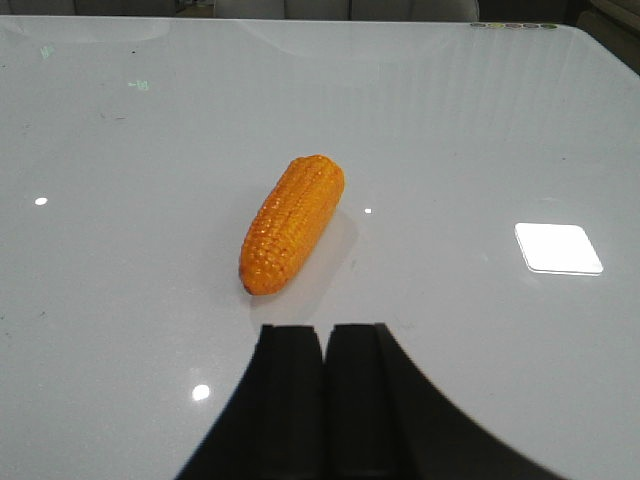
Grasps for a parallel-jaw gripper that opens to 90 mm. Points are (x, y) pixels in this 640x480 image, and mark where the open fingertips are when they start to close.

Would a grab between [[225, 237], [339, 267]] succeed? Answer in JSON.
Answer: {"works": true}

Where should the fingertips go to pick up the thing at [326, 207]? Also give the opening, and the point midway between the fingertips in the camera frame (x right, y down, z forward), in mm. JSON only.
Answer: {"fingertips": [[245, 216], [348, 235]], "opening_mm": 79, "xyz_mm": [-16, -2, 361]}

